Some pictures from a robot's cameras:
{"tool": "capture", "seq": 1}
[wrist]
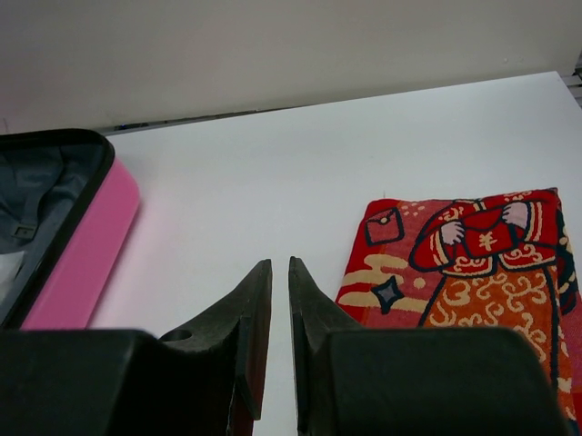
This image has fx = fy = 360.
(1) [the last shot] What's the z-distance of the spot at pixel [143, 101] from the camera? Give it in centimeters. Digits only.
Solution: 64.9
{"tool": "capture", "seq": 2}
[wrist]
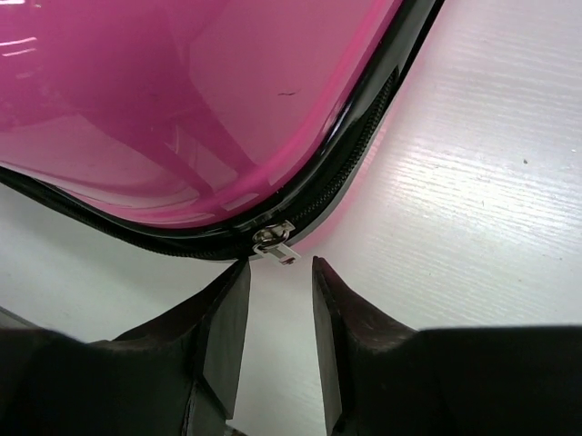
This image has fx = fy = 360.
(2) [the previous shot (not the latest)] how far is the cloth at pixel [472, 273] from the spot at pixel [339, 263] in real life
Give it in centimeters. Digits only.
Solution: 14.2
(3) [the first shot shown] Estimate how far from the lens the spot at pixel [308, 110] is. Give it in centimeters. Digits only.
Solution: 60.1
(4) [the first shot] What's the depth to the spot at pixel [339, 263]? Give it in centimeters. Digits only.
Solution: 41.9
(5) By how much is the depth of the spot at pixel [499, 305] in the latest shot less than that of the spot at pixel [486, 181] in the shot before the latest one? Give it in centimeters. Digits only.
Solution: 21.7
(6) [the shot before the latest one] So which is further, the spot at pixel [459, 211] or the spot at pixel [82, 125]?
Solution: spot at pixel [82, 125]
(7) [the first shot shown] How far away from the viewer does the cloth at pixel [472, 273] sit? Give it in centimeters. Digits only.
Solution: 33.5
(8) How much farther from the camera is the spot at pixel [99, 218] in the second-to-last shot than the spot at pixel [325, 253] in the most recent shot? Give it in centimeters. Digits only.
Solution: 18.9
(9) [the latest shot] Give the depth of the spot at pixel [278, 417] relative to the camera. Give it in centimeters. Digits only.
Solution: 24.0
